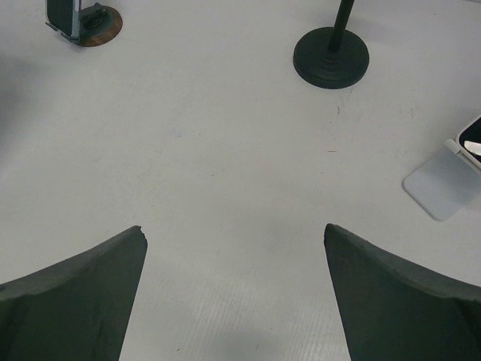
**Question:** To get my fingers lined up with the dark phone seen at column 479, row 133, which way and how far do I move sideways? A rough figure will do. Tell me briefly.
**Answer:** Estimate: 10 inches right.

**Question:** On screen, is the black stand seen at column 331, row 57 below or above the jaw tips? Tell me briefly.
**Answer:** In the image, the black stand seen at column 331, row 57 is above the jaw tips.

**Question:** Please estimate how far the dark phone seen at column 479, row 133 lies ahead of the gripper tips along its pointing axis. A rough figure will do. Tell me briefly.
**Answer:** Around 6 inches to go.

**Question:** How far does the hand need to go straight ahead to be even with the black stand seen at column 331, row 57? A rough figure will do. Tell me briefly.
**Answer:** 14 inches from the fingertips.

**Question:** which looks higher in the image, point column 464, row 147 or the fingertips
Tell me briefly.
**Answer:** In the image, point column 464, row 147 appears higher than the fingertips.

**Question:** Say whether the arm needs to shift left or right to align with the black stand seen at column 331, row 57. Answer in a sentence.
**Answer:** It's right for the black stand seen at column 331, row 57.

